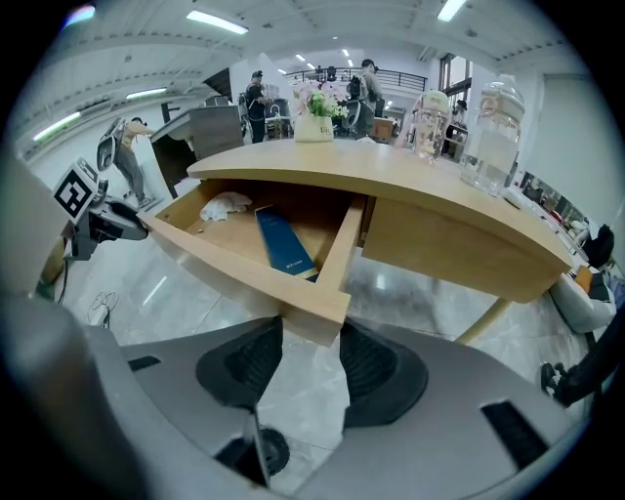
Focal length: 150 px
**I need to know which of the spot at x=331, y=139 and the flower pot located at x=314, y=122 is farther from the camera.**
the spot at x=331, y=139

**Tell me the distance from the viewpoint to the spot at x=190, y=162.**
around 1.227 m

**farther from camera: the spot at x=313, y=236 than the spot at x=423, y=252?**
yes

